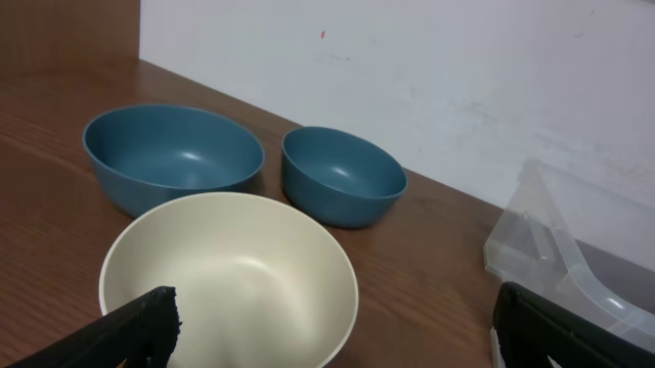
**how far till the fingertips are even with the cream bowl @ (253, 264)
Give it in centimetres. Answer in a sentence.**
The approach-axis offset between the TCP and the cream bowl @ (253, 264) is 17 centimetres.

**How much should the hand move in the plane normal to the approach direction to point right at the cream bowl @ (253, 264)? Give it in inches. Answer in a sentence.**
It's 3 inches left and 5 inches down in the gripper's frame.

